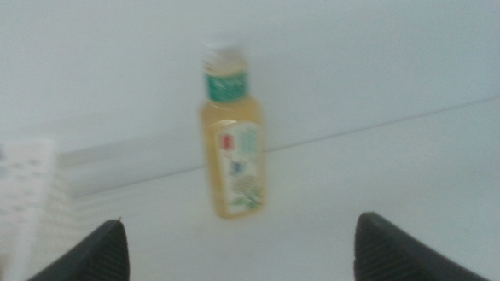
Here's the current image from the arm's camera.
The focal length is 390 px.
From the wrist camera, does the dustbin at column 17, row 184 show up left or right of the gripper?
Horizontally, the dustbin at column 17, row 184 is offset from the gripper to the left.

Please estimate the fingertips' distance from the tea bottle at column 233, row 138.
Right now, the tea bottle at column 233, row 138 is 0.268 m from the gripper tips.

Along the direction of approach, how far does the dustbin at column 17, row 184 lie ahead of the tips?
For the fingertips to be even with the dustbin at column 17, row 184, the arm must advance 0.240 m.

